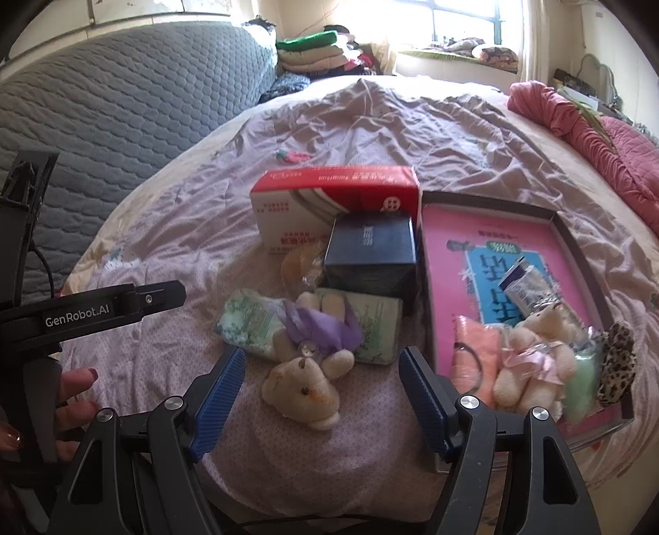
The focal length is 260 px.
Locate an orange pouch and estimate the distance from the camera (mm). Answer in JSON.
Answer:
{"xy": [473, 351], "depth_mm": 155}

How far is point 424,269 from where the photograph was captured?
22.5 centimetres

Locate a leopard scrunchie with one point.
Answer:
[618, 364]

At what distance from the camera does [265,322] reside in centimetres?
21.5

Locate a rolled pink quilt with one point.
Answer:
(585, 137)

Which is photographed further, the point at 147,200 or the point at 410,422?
the point at 147,200

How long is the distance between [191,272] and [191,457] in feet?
0.91

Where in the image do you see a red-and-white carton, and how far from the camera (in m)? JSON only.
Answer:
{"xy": [333, 203], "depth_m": 0.253}

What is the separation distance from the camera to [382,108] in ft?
2.03

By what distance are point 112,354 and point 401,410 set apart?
1.057 ft

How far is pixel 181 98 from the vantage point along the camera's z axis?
2.145ft

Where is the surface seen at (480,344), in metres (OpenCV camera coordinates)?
(0.108, 0.054, 0.159)

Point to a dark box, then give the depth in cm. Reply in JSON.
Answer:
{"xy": [371, 249], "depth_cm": 21.0}

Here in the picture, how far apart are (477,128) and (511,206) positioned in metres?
0.41

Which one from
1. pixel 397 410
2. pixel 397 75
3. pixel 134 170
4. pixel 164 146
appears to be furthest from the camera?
pixel 397 75

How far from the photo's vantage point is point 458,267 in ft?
0.83

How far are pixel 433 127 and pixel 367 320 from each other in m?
0.58

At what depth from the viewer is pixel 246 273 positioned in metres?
0.29

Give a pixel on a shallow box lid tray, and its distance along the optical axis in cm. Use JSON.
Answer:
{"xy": [548, 253], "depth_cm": 25.0}

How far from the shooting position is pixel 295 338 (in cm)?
18.7

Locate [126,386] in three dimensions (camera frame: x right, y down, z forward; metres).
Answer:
(-0.218, 0.125, 0.196)

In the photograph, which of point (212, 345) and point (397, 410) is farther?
point (212, 345)

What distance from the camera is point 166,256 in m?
0.33
